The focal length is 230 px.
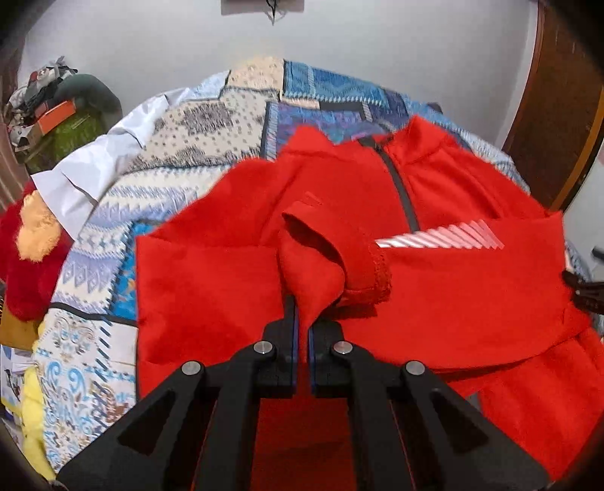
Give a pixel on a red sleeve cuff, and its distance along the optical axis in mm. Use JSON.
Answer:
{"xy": [313, 271], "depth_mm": 115}

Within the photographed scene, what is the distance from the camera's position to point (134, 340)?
144 mm

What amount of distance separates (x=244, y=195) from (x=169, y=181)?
5.55 inches

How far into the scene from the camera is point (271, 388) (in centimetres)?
6.5

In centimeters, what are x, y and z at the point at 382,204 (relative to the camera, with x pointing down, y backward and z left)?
(-3.8, -21.9, -8.0)

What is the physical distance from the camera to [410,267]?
157mm

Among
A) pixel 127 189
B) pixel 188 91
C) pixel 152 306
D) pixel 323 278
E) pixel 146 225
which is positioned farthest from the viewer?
pixel 188 91

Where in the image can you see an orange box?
[53,113]

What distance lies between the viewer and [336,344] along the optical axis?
78mm

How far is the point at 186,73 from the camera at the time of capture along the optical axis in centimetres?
90.8

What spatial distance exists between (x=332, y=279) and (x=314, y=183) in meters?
0.136

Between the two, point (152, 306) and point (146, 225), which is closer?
point (152, 306)

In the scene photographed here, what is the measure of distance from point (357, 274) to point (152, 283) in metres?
0.170

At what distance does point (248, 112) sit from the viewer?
0.383 meters

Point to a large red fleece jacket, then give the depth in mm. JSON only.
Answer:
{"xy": [434, 286], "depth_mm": 145}

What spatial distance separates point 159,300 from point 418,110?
65.9 cm

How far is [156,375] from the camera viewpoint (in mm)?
120

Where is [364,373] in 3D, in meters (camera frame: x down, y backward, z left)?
(0.041, -0.063, -0.020)

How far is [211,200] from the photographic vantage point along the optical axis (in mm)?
225

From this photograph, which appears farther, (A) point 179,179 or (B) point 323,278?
(A) point 179,179
